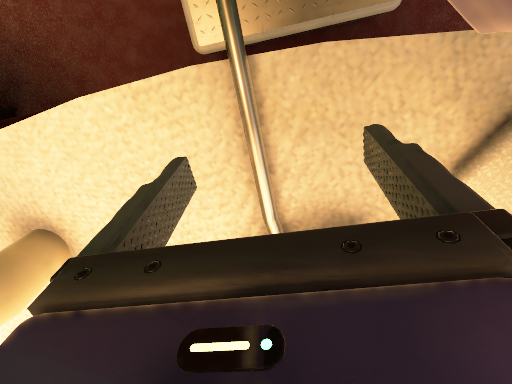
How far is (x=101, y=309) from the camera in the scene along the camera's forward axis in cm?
6.6

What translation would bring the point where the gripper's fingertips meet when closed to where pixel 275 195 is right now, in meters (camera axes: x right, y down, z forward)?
(0.007, 0.024, 0.083)

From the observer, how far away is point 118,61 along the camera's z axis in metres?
0.934

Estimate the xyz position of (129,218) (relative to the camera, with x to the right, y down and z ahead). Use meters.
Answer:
(-0.055, 0.012, 0.125)

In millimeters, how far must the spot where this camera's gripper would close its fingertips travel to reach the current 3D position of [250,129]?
56

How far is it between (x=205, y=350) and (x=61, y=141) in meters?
0.280

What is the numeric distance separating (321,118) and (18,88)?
1.202m

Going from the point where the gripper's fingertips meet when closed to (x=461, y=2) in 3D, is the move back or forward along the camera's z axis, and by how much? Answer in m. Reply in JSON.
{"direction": "back", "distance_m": 0.085}

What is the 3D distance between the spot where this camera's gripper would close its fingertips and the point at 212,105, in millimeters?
86

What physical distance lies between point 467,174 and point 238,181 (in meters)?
0.188

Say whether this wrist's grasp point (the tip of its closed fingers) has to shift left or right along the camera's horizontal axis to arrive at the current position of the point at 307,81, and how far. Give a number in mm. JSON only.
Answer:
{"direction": "right", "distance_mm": 28}

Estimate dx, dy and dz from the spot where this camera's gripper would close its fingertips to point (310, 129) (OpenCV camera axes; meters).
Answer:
(0.034, -0.031, 0.054)

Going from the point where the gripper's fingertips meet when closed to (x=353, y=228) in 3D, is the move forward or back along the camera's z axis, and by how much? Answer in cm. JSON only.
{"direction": "back", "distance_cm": 11.2}

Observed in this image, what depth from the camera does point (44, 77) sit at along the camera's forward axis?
97.5cm

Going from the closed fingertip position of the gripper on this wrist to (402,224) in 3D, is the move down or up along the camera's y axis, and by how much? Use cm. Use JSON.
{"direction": "down", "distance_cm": 2.9}

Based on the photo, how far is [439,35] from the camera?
203 millimetres

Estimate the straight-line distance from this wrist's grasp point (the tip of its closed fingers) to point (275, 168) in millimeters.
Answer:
72

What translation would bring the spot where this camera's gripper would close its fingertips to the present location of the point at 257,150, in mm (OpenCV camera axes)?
(-10, -13, 52)

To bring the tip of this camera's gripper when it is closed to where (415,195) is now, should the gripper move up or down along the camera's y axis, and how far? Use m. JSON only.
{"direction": "down", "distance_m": 0.022}

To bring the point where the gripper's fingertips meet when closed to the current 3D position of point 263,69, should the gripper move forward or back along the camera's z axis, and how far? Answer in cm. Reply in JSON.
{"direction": "forward", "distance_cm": 3.7}
